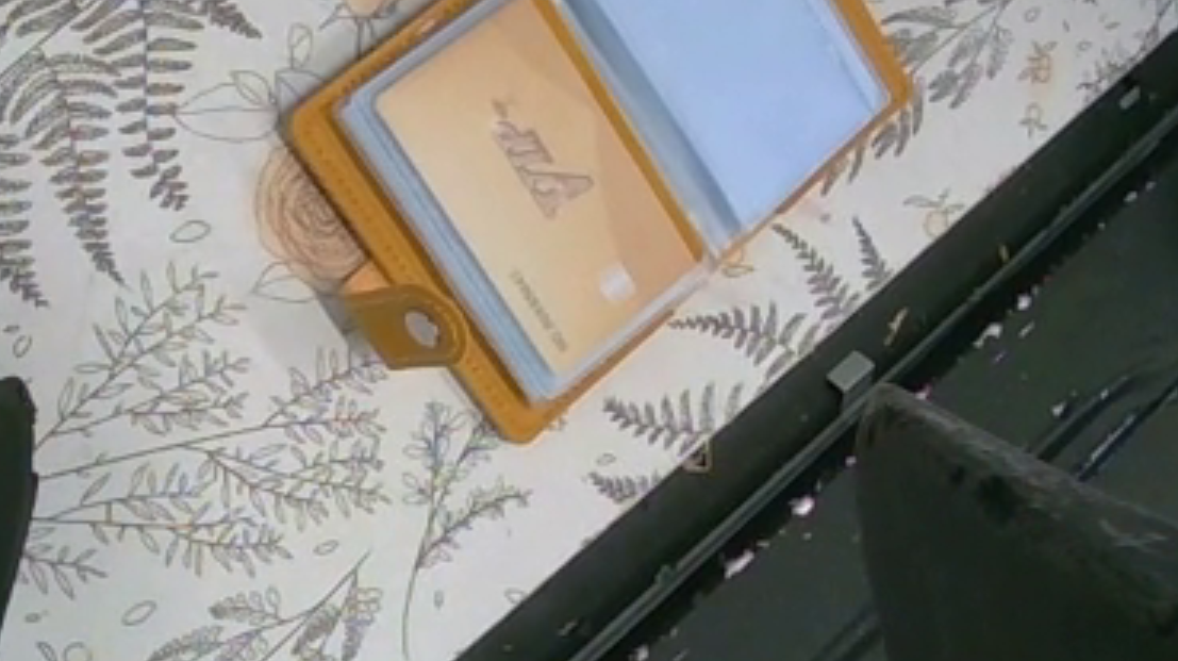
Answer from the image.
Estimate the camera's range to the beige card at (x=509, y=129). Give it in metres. 0.343 metres
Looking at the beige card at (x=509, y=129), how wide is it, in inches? 2.1 inches
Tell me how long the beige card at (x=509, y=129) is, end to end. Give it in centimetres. 8.5 centimetres
